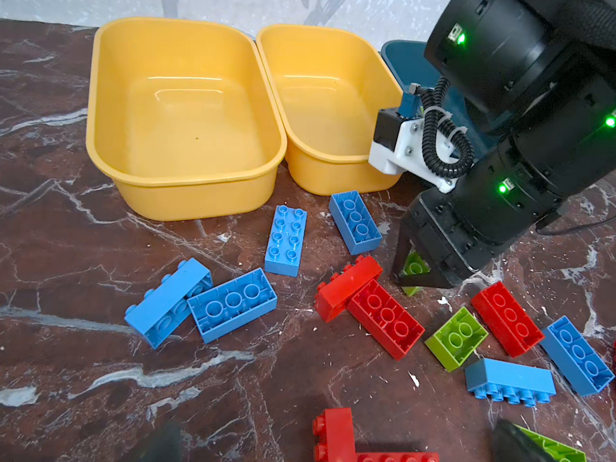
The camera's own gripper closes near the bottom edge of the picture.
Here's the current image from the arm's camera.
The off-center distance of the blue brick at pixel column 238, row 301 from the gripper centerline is 8 cm to the left.
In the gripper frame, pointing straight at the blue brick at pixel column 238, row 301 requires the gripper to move down.
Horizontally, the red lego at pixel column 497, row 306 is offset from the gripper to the right.
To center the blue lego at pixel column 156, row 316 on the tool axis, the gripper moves 13 cm to the left and 5 cm down.
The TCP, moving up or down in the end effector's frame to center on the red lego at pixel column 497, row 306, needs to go 9 cm down.
